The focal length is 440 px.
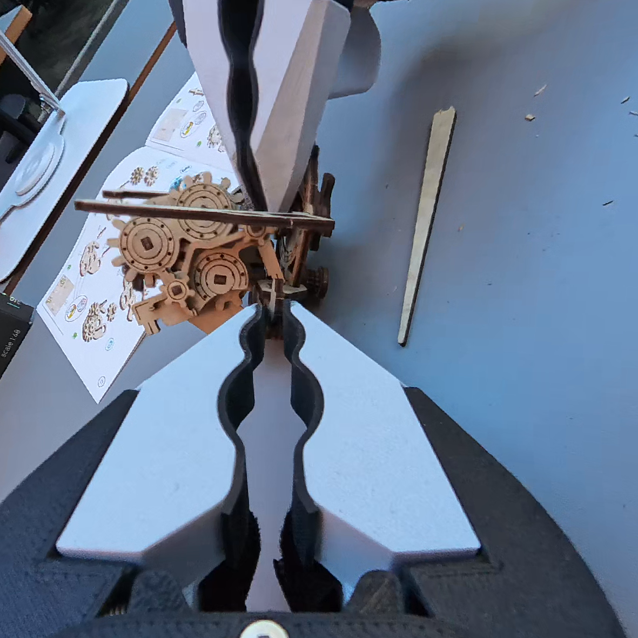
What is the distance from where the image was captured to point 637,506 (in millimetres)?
111

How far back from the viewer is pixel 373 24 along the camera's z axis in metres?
0.163

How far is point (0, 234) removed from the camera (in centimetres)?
41.5

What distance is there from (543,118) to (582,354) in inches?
3.63

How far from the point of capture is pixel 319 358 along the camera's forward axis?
105mm

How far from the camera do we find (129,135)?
1.174ft

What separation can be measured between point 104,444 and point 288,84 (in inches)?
4.40

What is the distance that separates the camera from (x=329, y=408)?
9.0 centimetres

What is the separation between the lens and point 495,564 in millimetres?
63

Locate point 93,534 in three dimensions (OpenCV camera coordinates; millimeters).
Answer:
(-35, 33, 61)

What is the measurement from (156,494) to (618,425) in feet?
0.381

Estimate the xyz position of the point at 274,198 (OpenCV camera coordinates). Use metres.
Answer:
(-0.016, -0.040, 0.150)

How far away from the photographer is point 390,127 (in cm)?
20.9

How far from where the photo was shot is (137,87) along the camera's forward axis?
0.399 m

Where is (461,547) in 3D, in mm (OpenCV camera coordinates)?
(21, 34, 65)
